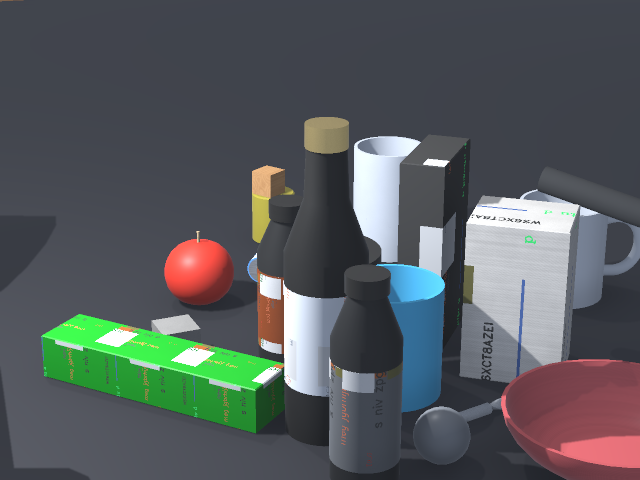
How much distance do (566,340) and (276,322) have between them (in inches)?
9.06

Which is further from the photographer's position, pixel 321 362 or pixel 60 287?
pixel 60 287

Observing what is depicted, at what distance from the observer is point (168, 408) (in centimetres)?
100.0

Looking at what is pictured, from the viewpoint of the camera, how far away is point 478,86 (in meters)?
1.928

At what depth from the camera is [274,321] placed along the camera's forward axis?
105.0 cm

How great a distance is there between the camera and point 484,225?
1005 mm

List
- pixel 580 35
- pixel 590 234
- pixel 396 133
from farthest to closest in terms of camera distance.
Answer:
pixel 580 35, pixel 396 133, pixel 590 234

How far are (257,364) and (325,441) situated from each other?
0.084 metres

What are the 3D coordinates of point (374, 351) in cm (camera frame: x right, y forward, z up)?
(3.5, 85.6, -7.2)

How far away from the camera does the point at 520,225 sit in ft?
3.286

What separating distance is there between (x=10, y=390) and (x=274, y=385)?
0.213 meters

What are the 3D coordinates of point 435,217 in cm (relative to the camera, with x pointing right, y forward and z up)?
(9.1, 104.4, 1.8)

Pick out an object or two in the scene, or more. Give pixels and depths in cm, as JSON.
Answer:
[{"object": "bottle", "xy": [365, 380], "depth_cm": 86.2}, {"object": "box", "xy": [436, 216], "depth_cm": 104.4}]

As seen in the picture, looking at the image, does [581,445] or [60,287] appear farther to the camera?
[60,287]

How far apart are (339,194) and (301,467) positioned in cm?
19.2

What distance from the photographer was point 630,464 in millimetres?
921

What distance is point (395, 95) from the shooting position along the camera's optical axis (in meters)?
1.878

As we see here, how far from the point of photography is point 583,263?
1.166 metres
